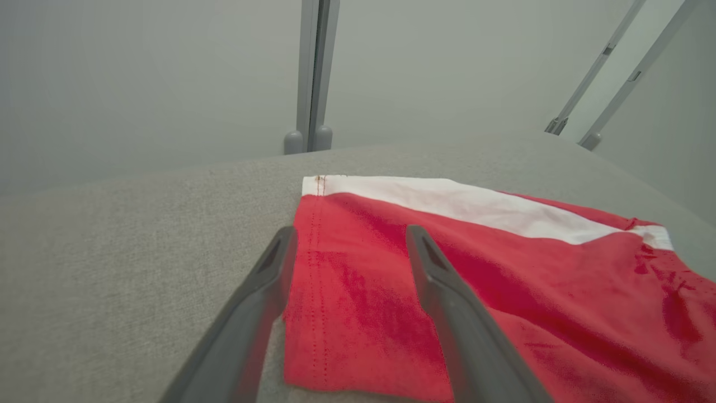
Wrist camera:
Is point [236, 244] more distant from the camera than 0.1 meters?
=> Yes
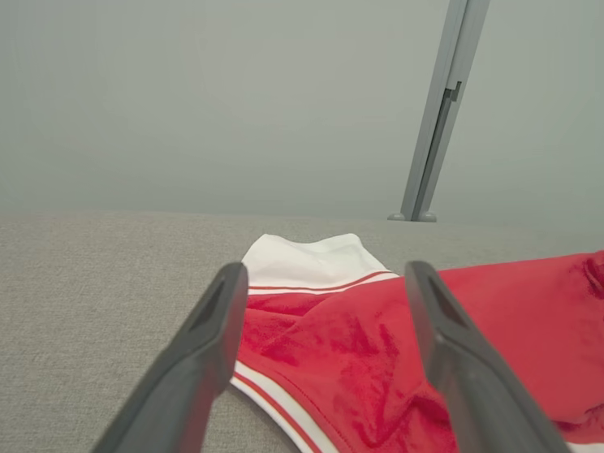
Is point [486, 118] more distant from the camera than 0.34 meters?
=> Yes
